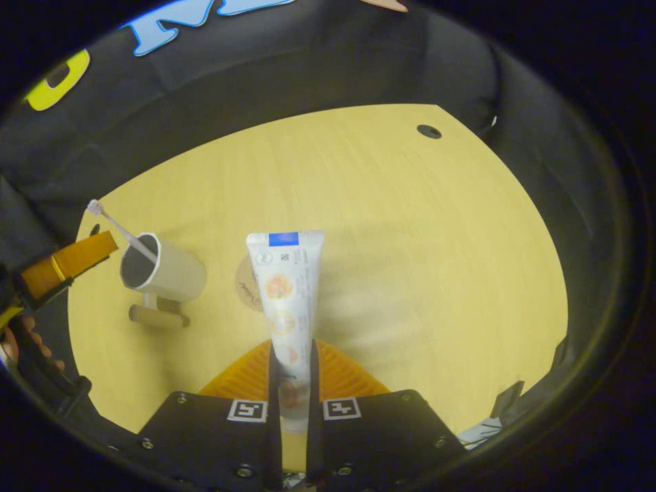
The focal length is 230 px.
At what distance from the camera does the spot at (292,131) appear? about 0.416 m
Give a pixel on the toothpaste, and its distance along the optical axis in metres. (285,300), 0.105 m
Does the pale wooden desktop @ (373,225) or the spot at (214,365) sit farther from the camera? the pale wooden desktop @ (373,225)
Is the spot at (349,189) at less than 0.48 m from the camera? yes
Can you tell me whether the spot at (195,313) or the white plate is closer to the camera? no white plate visible
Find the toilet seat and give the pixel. can't see any toilet seat
